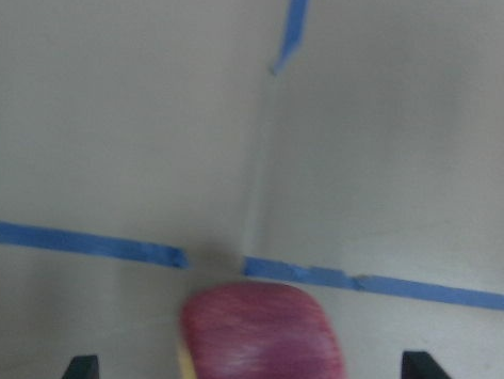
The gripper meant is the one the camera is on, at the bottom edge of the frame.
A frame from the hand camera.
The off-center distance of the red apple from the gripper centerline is 0.010 metres to the right.
